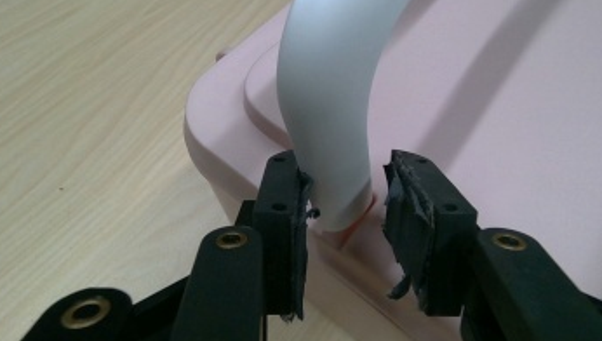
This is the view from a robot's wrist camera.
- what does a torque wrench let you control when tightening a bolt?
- How much torque is applied.
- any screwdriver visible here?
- No, no screwdriver in view.
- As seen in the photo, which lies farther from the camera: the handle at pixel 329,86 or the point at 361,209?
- the point at 361,209
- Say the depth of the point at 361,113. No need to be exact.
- 3 inches
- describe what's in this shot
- Two black gripper fingers with ragged pads sit either side of a curved pale grey handle on a pale pink plastic object, with a light wood-grain surface beneath.
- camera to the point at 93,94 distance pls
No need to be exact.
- 13 inches
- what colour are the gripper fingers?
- The gripper fingers are black.
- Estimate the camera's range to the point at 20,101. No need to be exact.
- 12 inches
